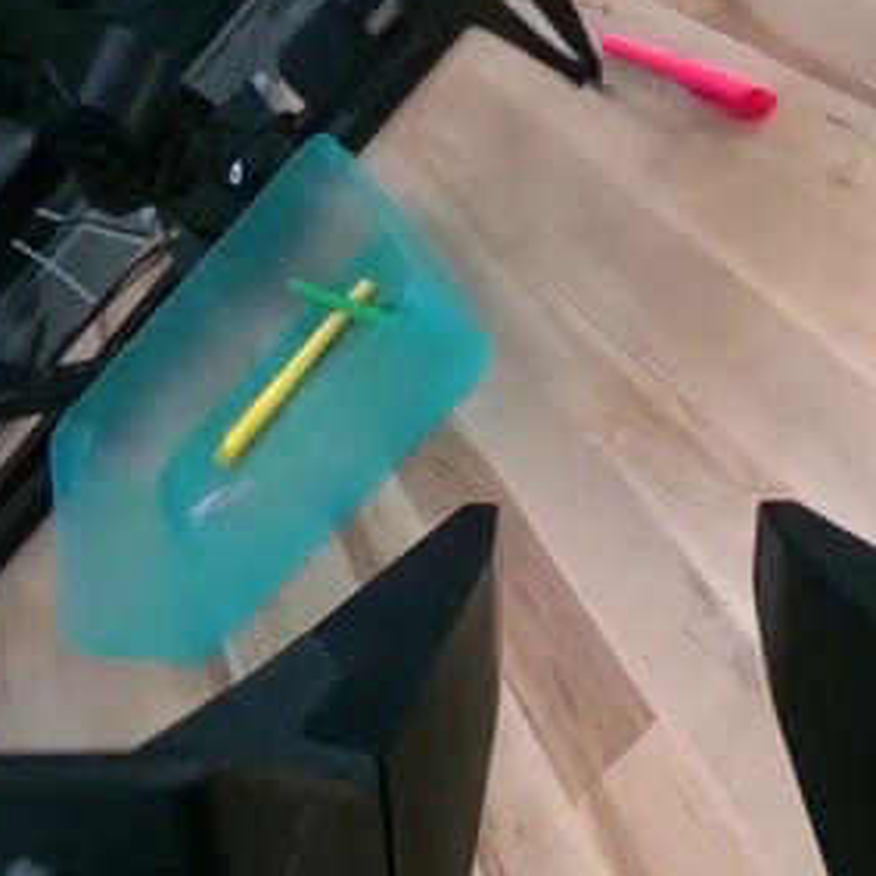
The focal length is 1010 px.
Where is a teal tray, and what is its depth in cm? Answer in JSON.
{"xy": [194, 535], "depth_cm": 57.7}
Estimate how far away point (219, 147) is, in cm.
66.2
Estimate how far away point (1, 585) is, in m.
0.716
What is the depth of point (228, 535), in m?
0.529
